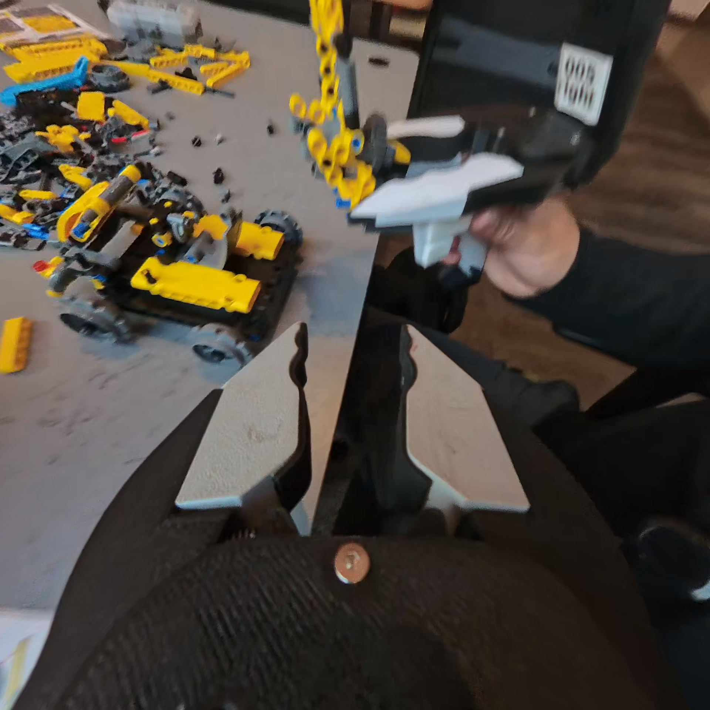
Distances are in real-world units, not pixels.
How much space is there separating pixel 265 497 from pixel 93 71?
1.722 feet

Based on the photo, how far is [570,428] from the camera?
28.1cm

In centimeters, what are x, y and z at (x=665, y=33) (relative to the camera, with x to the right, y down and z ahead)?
(352.9, -365.5, 338.2)

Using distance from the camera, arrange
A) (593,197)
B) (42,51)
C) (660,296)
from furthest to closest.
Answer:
(593,197) > (42,51) > (660,296)

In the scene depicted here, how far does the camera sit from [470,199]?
16.1cm

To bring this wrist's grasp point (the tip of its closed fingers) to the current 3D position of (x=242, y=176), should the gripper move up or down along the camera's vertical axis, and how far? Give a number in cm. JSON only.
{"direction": "up", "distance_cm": 16.5}

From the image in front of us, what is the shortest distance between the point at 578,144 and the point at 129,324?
29.7 centimetres

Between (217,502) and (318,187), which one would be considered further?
(318,187)

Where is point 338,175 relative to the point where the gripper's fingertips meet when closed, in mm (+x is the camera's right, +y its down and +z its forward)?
(-8, -77, 0)

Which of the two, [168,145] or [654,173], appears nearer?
[168,145]

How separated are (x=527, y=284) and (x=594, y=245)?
0.053 metres

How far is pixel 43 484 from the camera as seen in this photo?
0.158 metres

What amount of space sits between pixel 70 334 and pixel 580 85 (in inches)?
14.06

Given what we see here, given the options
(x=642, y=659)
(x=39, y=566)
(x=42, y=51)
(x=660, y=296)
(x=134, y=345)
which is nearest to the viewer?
(x=642, y=659)

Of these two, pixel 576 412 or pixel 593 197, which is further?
pixel 593 197

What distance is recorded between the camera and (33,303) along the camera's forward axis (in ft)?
0.682

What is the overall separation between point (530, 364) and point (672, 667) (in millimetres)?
1035

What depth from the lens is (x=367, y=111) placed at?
39.6 cm

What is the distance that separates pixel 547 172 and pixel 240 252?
0.641 ft

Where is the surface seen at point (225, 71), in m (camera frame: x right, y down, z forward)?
(-0.168, -0.367, 0.386)

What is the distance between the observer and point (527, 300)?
27.5 centimetres

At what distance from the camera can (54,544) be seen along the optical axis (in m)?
0.147

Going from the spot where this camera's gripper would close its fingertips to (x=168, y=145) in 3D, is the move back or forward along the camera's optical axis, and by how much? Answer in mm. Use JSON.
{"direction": "forward", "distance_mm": 159}

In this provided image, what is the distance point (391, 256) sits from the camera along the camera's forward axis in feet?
3.910

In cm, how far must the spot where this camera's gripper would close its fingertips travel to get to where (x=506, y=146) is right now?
15.1

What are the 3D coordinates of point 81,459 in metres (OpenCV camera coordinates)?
(-0.153, 0.058, 0.166)

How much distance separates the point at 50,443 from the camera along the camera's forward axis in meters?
0.168
